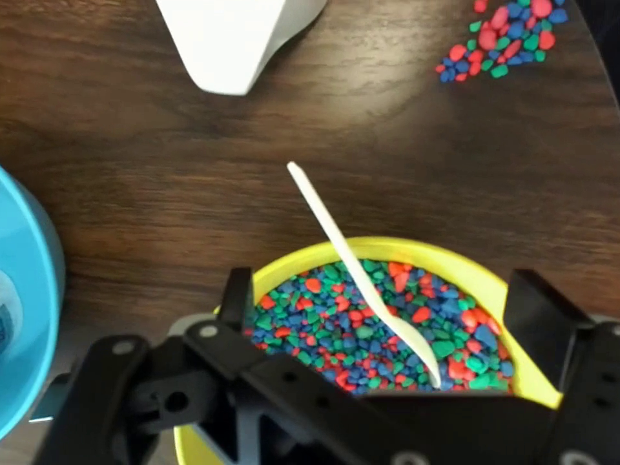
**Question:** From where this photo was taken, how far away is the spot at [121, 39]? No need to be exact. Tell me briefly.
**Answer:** About 25 centimetres from the camera.

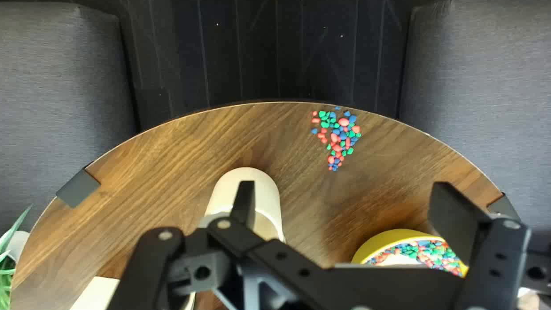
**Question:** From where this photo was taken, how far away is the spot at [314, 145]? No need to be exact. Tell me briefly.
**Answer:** About 38 centimetres from the camera.

